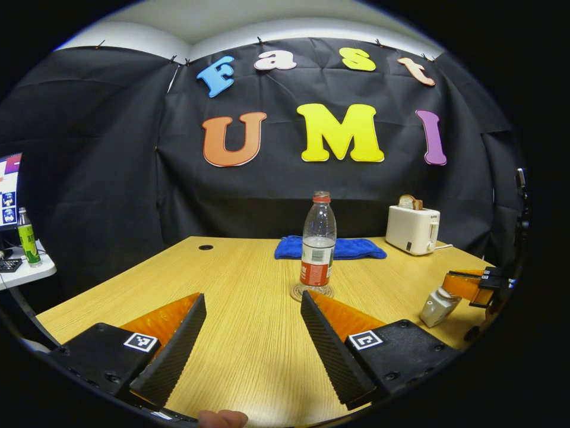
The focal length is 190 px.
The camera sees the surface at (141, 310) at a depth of 9 inches.
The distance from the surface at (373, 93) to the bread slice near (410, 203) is 23 inches.
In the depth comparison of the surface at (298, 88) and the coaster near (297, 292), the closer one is the coaster near (297, 292).
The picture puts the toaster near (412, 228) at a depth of 20 inches.
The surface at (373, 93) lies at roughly 26 inches from the camera.
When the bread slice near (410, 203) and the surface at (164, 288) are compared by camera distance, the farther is the bread slice near (410, 203).
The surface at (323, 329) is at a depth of 4 inches.
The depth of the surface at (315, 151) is 28 inches.
